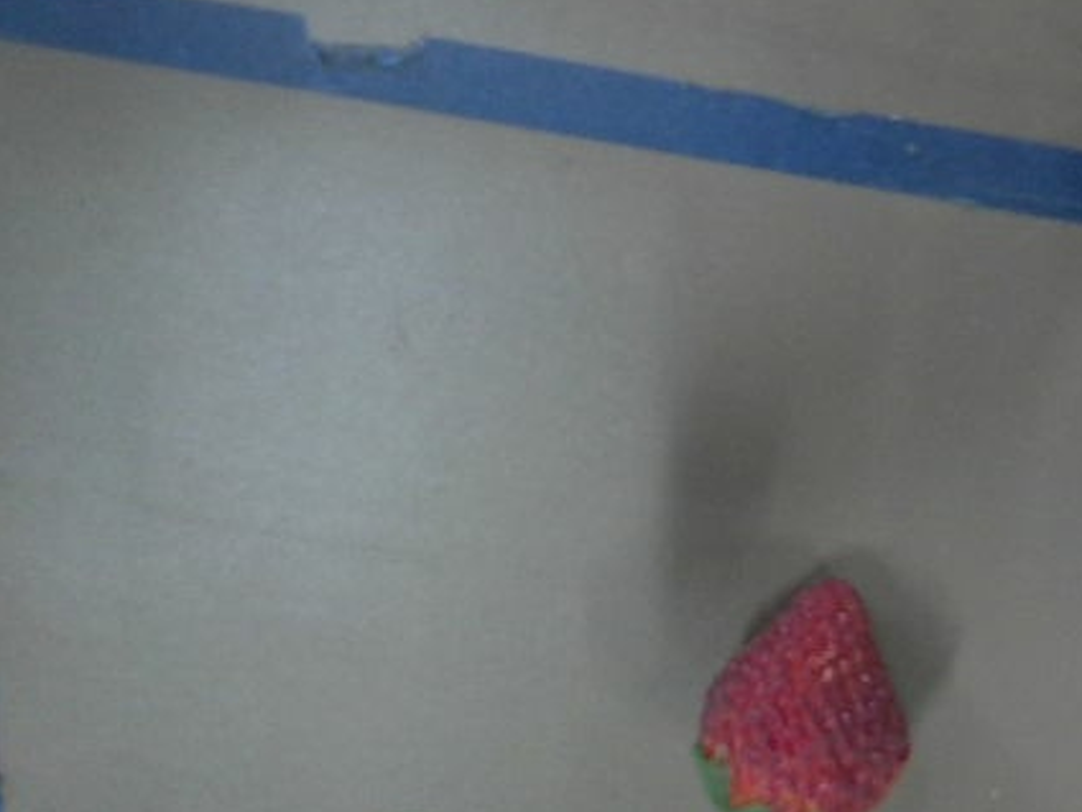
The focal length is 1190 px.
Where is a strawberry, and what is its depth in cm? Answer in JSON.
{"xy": [805, 736], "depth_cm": 17.0}
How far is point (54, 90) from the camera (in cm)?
16.3
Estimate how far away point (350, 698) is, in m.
0.20
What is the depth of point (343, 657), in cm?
19.6
